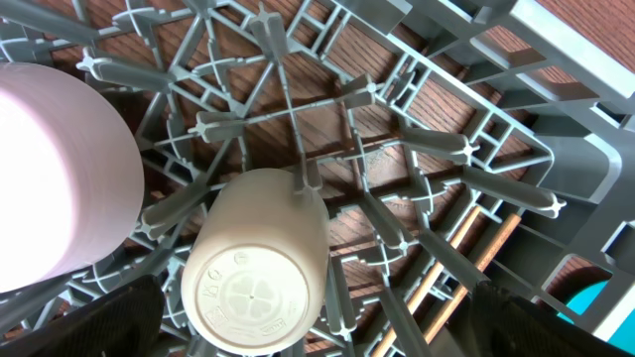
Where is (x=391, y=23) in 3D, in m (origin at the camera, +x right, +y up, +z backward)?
(0.042, 0.090, -0.186)

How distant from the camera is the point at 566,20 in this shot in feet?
0.74

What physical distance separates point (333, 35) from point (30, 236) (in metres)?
0.18

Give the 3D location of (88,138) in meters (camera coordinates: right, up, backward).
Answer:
(-0.108, 0.019, -0.150)

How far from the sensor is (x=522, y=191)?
0.547 feet

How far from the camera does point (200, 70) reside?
19.6 cm

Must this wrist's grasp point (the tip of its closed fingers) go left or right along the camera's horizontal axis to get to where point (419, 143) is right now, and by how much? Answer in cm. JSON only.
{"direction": "right", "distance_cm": 5.9}

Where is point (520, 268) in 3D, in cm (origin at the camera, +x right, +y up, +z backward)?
(13.6, -6.0, -21.5)

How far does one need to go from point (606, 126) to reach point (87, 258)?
278 mm

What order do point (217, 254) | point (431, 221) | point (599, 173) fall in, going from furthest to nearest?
point (431, 221) > point (599, 173) > point (217, 254)

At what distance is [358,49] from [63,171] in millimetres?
183

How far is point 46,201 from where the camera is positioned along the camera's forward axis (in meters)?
0.14

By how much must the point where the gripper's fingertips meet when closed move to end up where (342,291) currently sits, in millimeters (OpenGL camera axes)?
(15, -31, -91)

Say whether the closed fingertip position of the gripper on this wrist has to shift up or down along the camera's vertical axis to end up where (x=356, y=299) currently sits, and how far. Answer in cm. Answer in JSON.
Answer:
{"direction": "down", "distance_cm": 5.8}

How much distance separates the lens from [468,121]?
23.6 cm

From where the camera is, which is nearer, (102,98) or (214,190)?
(102,98)

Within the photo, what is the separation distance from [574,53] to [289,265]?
0.14 m

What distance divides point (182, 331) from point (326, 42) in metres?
0.23

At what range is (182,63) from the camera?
0.21 m

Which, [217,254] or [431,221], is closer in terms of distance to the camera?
[217,254]

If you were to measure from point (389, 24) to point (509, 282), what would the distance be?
0.18 m

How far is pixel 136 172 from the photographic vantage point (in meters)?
0.17

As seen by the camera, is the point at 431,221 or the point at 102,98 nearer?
the point at 102,98

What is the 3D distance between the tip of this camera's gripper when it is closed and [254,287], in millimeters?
38

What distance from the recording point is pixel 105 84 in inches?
7.88

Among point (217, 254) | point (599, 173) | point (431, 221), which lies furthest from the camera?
point (431, 221)

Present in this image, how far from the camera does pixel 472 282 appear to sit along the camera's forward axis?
169 millimetres
